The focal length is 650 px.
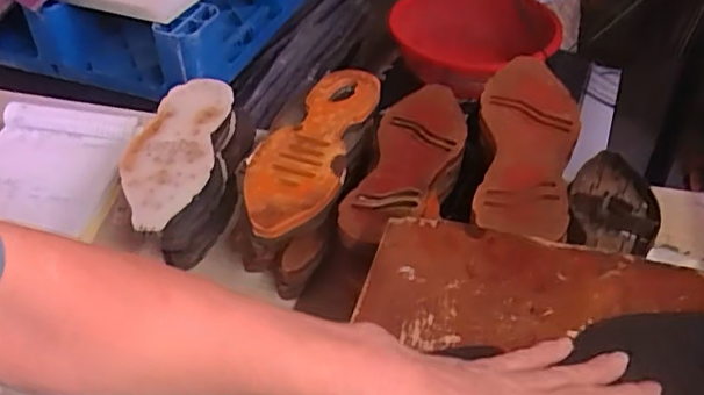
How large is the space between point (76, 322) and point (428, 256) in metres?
0.273

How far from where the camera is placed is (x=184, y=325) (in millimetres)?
344

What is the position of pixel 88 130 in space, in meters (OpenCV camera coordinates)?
(-0.384, -0.097, 0.943)

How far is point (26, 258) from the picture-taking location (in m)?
0.347

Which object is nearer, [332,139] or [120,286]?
[120,286]

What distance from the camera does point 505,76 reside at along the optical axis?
803mm

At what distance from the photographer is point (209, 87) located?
867mm

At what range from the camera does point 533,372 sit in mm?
410

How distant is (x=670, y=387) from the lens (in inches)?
16.10

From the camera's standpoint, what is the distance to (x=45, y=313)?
334mm

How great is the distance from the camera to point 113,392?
35.8 centimetres

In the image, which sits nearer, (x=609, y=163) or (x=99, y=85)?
(x=609, y=163)

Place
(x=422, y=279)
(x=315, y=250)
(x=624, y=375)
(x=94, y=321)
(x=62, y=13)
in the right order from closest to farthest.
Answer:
(x=94, y=321)
(x=624, y=375)
(x=422, y=279)
(x=315, y=250)
(x=62, y=13)

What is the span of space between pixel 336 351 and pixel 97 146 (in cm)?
69.1

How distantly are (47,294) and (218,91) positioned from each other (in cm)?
55.8

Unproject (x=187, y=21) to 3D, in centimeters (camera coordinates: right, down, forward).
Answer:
(-26.4, -28.3, 103.9)

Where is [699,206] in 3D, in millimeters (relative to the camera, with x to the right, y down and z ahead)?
(452, 11, 841)

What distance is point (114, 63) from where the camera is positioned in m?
1.182

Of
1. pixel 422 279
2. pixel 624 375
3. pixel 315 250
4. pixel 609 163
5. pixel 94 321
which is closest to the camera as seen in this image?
pixel 94 321

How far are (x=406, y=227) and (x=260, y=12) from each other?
923mm

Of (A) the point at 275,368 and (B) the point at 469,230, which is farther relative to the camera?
(B) the point at 469,230

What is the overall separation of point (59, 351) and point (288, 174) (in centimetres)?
36.9

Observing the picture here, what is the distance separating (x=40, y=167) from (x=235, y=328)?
0.710 m
